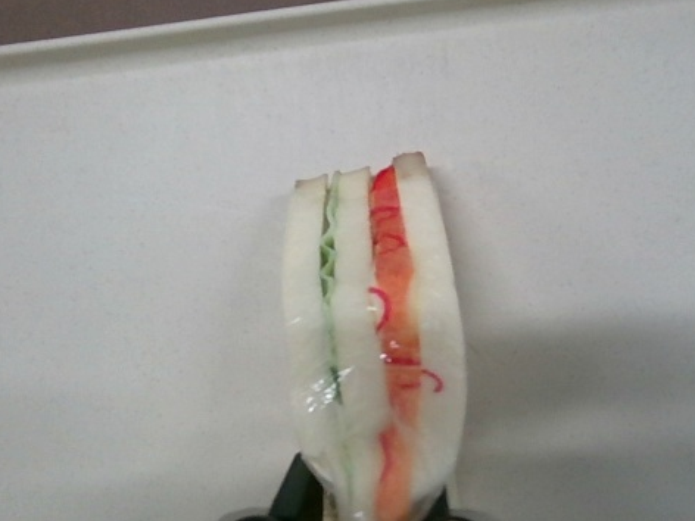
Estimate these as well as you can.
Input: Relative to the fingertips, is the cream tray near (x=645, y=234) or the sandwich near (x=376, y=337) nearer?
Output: the sandwich
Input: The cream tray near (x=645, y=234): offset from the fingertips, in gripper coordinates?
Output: 3.9 inches right, 2.7 inches up, 2.3 inches forward
